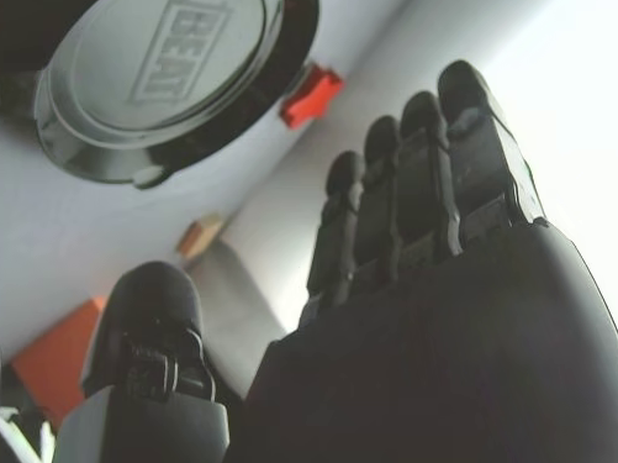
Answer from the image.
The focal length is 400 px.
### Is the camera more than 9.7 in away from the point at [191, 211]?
Yep

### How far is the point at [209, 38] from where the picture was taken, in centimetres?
Approximately 21.9 cm

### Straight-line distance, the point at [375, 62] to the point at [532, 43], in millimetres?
Approximately 131 mm

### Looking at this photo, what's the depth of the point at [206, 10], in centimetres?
Approximately 20.0 cm

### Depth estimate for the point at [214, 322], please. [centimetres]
Approximately 57.6 cm

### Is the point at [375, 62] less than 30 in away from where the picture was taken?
Yep

